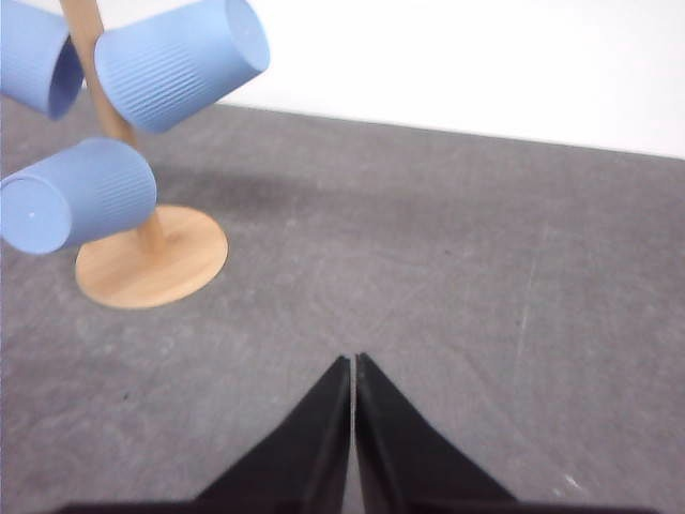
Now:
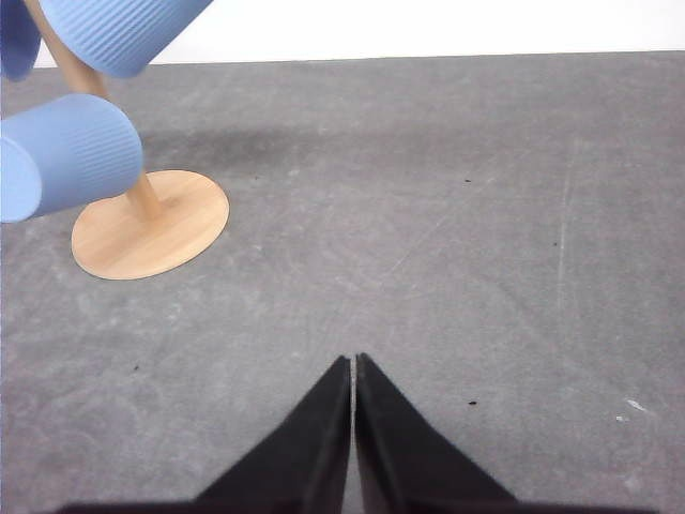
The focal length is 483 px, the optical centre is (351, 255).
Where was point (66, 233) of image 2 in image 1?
[72, 256]
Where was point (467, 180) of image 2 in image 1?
[446, 251]
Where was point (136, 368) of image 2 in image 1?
[126, 397]
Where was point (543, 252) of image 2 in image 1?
[506, 329]
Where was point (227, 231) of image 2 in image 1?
[223, 273]
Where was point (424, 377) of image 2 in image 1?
hidden
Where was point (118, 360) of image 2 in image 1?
[109, 387]
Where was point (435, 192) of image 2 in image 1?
[417, 259]
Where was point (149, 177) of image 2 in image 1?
[157, 211]
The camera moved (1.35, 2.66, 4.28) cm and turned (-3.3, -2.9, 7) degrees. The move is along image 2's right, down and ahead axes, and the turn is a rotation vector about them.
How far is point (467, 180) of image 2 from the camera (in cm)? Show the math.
In image 1: (446, 251)
Lens distortion: small
With the camera's turn undone = (446, 251) rotated by (3.3, 2.9, -7) degrees = (469, 210)
Disparity in y = 210 - 180 = 30 px
Pixels from centre = 210 - 255 = -45 px
Depth = (focal length * move down - pixels from centre * move ahead) / disparity = (483 * 2.66 - (-45) * 4.28) / 30 = (1284.78 - (-192.6)) / 30 = 1477.38 / 30 = 49.2 cm
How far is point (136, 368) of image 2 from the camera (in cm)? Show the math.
In image 1: (126, 397)
Lens distortion: small
With the camera's turn undone = (126, 397) rotated by (3.3, 2.9, -7) degrees = (175, 388)
Disparity in x = 175 - 136 = 39 px
Pixels from centre = 175 - 351 = -176 px
Depth = (focal length * move right - pixels from centre * move ahead) / disparity = (483 * 1.35 - (-176) * 4.28) / 39 = (652.05 - (-753.28)) / 39 = 1405.33 / 39 = 36.0 cm
